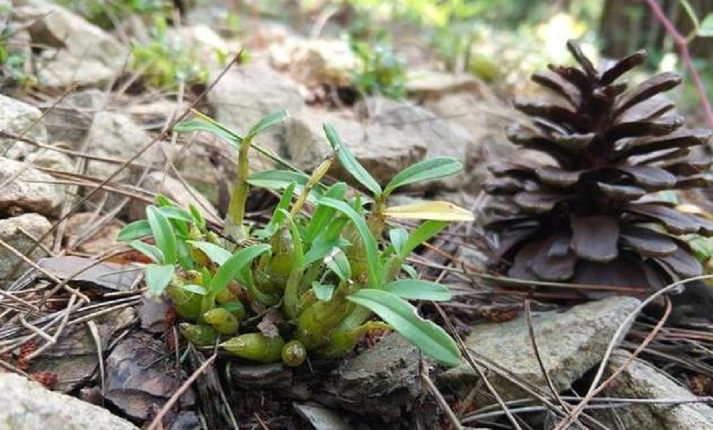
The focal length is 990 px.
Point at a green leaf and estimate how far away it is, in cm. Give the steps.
Location: (409, 324)
Endpoints: (360, 289), (459, 359)
Apparent size = sqrt((459 - 360)**2 + (359 - 289)**2) = 121 px
Actual size ~ 2.2 cm
Depth = focal length * actual size / apparent size = 990 * 2.2 / 121 = 18.0 cm
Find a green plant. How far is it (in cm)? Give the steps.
Location: (300, 260)
Endpoints: (119, 237), (468, 220)
Apparent size = sqrt((468 - 119)**2 + (237 - 220)**2) = 349 px
Actual size ~ 7.0 cm
Depth = focal length * actual size / apparent size = 990 * 7.0 / 349 = 19.9 cm
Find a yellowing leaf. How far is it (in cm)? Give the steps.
Location: (430, 212)
Endpoints: (384, 210), (472, 214)
Apparent size = sqrt((472 - 384)**2 + (214 - 210)**2) = 88 px
Actual size ~ 1.8 cm
Depth = focal length * actual size / apparent size = 990 * 1.8 / 88 = 20.2 cm
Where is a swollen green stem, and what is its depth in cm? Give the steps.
Location: (239, 193)
Endpoints: (233, 238), (246, 136)
Apparent size = sqrt((246 - 233)**2 + (238 - 136)**2) = 103 px
Actual size ~ 2.2 cm
Depth = focal length * actual size / apparent size = 990 * 2.2 / 103 = 21.1 cm
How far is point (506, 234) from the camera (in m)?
0.268
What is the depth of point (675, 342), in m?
0.241
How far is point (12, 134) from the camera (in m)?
0.240
